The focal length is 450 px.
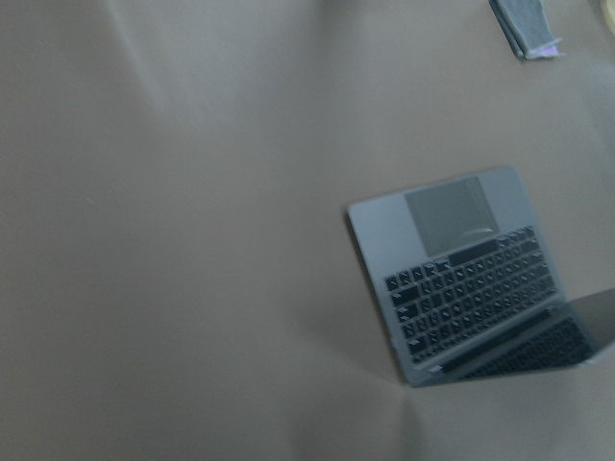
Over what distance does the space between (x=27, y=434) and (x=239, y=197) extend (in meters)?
0.277

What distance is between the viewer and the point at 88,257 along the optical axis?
40.1 centimetres

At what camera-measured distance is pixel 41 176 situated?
408mm

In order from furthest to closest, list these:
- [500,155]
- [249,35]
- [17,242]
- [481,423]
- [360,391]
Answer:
[500,155] > [249,35] > [481,423] > [360,391] > [17,242]

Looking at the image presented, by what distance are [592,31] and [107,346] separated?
1.026 metres

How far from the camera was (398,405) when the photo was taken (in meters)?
0.473

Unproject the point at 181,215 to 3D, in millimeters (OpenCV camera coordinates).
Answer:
(-127, -18, 446)

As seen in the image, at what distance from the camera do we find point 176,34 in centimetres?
50.9

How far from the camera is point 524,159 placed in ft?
2.231

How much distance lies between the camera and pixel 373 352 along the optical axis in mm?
481

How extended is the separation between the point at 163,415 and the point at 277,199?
9.48 inches

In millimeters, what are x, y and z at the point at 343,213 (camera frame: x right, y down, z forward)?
(42, -23, 522)

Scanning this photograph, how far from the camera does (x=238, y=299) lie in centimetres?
44.3

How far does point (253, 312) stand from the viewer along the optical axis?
0.444m

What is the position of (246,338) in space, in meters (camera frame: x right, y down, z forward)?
(-0.060, 0.102, 0.433)

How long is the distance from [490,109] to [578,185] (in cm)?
19.3

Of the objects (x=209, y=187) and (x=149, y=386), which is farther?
(x=209, y=187)

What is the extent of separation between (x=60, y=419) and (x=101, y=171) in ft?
0.725

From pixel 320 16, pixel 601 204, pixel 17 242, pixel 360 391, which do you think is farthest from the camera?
pixel 601 204

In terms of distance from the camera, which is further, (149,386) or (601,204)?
(601,204)

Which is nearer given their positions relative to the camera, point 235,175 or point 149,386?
point 149,386

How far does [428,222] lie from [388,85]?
20.3 cm

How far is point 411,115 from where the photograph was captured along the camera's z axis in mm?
617
